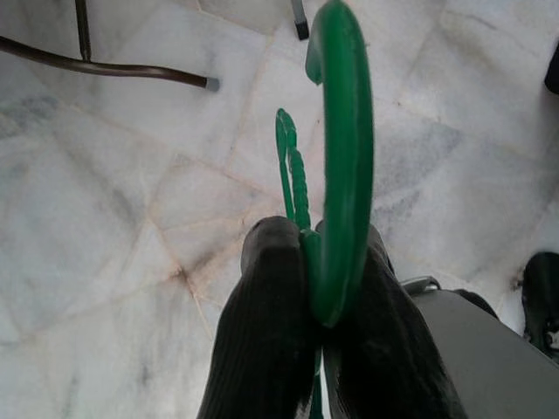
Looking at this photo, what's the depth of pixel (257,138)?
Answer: It's 26.8 in away.
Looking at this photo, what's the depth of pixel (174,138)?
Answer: It's 27.5 in away.
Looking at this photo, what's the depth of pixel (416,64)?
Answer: It's 25.9 in away.
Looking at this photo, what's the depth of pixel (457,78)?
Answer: It's 25.6 in away.
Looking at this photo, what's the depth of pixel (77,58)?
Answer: It's 28.7 in away.
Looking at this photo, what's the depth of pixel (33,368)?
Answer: It's 27.6 in away.
